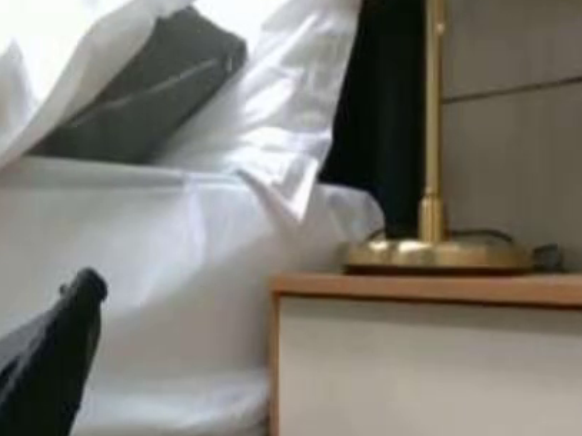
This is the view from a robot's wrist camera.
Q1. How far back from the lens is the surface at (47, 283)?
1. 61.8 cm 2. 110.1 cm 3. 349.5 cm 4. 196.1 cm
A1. 1. 61.8 cm

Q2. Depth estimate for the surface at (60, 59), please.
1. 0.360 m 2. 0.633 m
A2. 2. 0.633 m

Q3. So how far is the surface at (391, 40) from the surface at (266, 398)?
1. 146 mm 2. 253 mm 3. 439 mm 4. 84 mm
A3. 3. 439 mm

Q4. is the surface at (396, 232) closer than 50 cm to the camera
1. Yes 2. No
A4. 2. No

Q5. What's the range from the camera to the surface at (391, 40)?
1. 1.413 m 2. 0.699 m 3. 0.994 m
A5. 3. 0.994 m

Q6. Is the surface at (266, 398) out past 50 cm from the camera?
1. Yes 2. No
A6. 1. Yes

